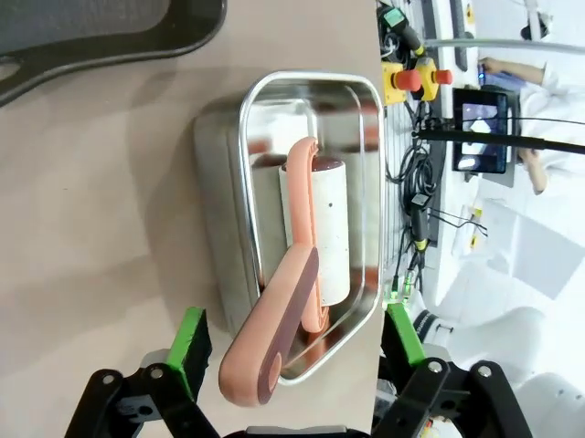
Ranking point [73, 145] and point [403, 186] by depth, the farther comes out as point [403, 186].
As the crow flies, point [141, 255] to point [73, 145] is 7 cm.
The distance between the lens and point [90, 365] is 15 cm.
Point [141, 255] sits 17 cm from the camera.
The distance between the lens and point [233, 51] is 18 cm.
Point [558, 305] and point [233, 51] sit about 219 cm from each other.
